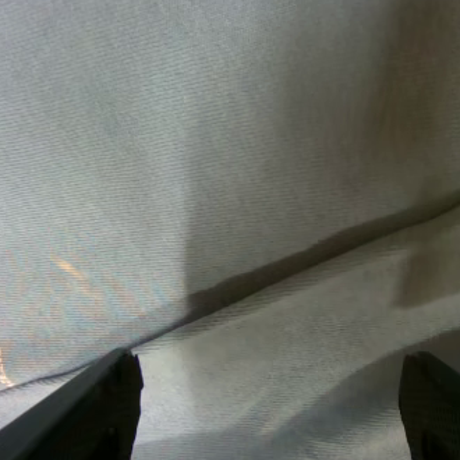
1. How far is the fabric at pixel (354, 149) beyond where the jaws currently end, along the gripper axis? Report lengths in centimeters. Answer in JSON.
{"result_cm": 2.4}
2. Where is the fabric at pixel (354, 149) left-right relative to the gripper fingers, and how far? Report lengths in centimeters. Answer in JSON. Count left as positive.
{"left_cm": -1.9}
